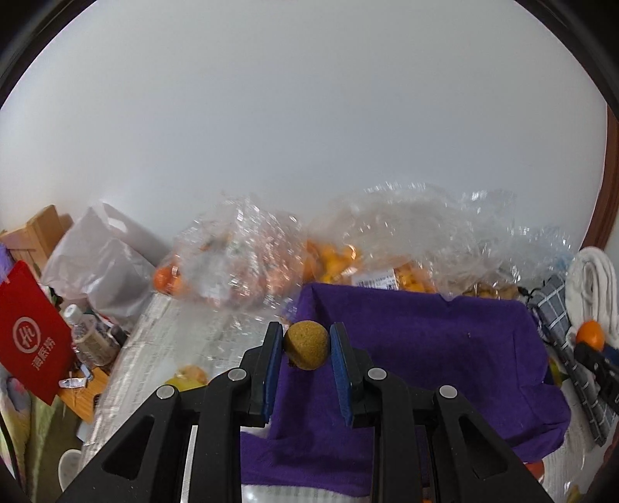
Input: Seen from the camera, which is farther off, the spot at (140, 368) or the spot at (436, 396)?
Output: the spot at (140, 368)
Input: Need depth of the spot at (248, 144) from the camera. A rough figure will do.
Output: approx. 12in
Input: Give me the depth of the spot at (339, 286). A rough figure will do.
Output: approx. 11in
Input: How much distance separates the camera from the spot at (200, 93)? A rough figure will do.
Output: approx. 10in
